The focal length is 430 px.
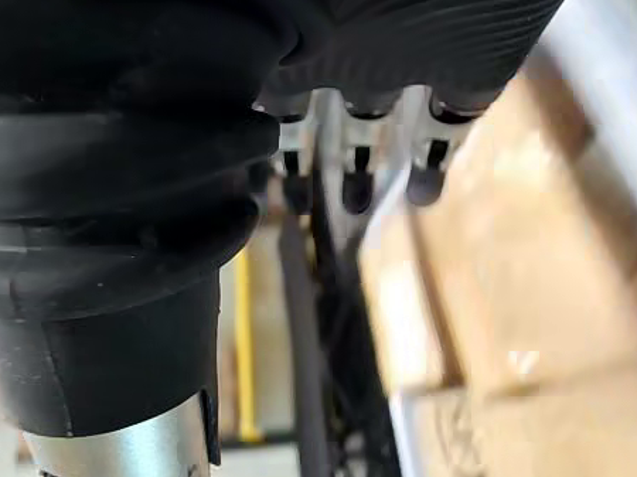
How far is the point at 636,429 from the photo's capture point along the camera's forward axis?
0.200 meters

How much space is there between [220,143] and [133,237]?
0.016m

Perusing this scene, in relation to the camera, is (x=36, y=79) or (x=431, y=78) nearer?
(x=36, y=79)

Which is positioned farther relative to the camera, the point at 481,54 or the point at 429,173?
the point at 429,173

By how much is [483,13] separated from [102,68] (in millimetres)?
58

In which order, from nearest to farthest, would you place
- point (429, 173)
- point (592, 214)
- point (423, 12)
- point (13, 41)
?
point (13, 41) → point (423, 12) → point (429, 173) → point (592, 214)

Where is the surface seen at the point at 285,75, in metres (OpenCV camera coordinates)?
(-0.007, -0.034, 0.091)

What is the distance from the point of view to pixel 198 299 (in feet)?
0.218

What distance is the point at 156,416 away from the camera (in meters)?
0.068

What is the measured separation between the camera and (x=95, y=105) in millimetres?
46

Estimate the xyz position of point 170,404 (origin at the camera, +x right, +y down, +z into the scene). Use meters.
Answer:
(-0.025, 0.028, 0.070)

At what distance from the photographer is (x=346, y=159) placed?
14.2 cm

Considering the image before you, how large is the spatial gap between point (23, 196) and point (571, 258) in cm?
26.5

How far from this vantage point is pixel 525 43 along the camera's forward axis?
0.264 feet

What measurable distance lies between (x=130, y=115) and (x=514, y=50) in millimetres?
70

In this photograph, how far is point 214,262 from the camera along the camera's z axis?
2.43 inches

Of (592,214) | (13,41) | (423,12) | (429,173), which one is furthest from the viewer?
(592,214)

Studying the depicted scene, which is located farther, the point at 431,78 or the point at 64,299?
the point at 431,78

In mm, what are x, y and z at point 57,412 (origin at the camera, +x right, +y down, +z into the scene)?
(-39, 26, 61)

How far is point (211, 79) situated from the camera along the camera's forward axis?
5.3 centimetres

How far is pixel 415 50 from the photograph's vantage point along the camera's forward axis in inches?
3.12

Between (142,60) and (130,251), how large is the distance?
0.89 inches

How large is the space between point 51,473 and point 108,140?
0.057 metres
